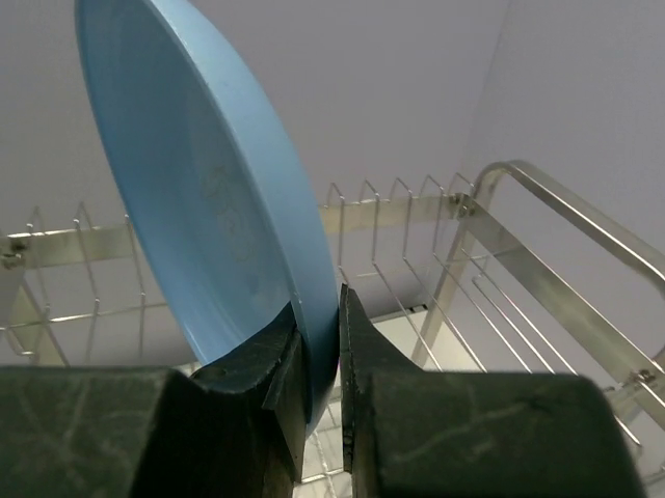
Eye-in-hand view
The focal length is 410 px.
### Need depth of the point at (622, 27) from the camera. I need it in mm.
I'd say 397 mm.

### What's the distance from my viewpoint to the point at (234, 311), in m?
It's roughly 0.210 m from the lens.

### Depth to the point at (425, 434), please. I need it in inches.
Roughly 1.2 in from the viewpoint.

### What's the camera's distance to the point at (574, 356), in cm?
It's roughly 50.8 cm from the lens.

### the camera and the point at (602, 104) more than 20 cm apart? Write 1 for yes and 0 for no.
1

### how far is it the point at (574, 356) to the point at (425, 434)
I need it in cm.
It's about 57.1 cm.

